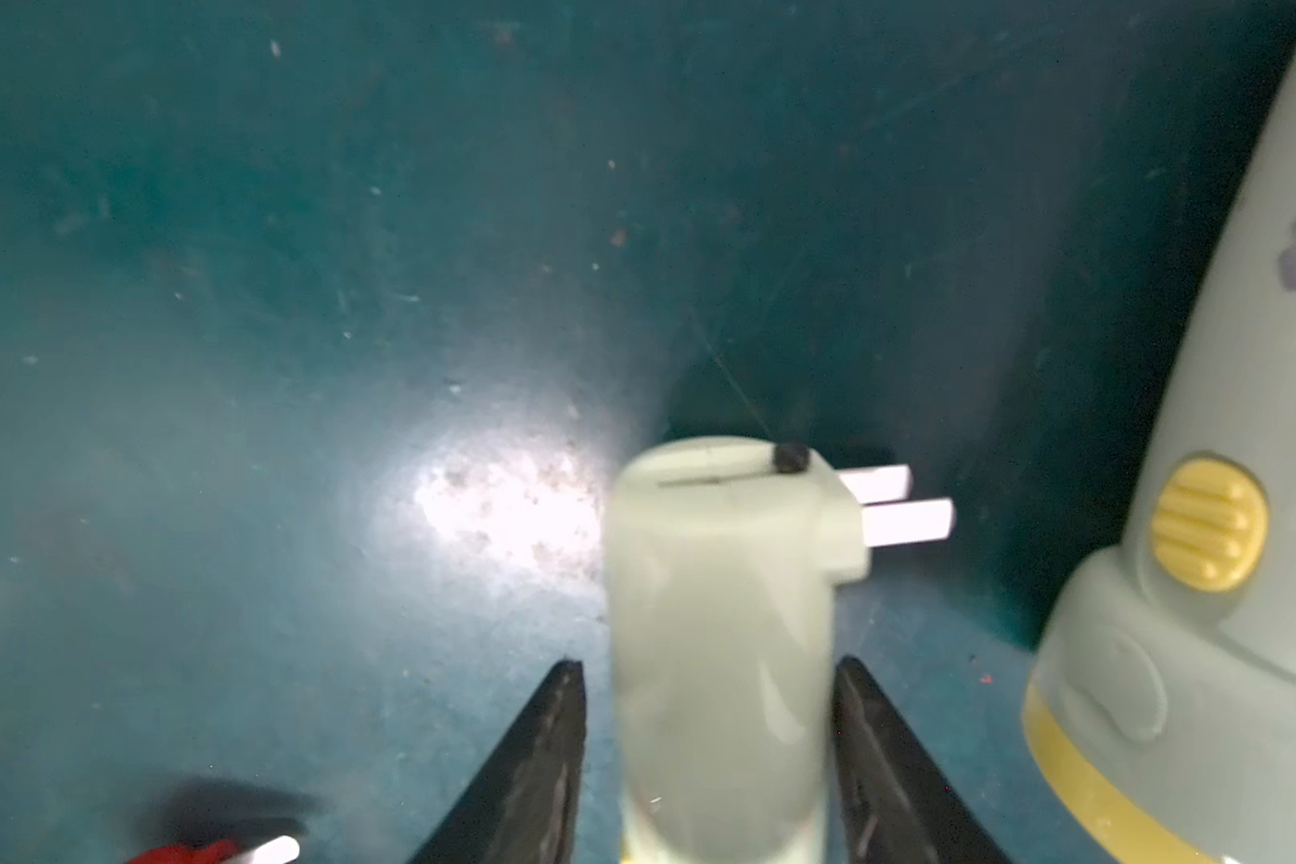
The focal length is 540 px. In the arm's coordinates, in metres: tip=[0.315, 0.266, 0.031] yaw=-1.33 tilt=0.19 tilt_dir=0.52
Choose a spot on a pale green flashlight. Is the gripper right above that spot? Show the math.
Pale green flashlight: pixel (710, 623)
Where the gripper would land: (694, 695)
Offset right in the image ≈ 0.003 m
Offset up in the image ≈ 0.022 m
Image right, in the arm's axes = (cos(yaw), sin(yaw)) = (cos(-1.33), sin(-1.33)) = (0.238, -0.971)
Image up, in the arm's axes = (-sin(yaw), cos(yaw)) = (0.971, 0.238)
Move = offset right × image right + offset up × image up = 0.003 × (0.238, -0.971) + 0.022 × (0.971, 0.238) = (0.022, 0.002) m
New position = tip + move = (0.315, 0.266) + (0.022, 0.002) = (0.337, 0.268) m
Length of the move = √(0.022² + 0.002²) = 0.022 m
Lined up (within 0.02 m)? 0.022 ≥ 0.02, so no
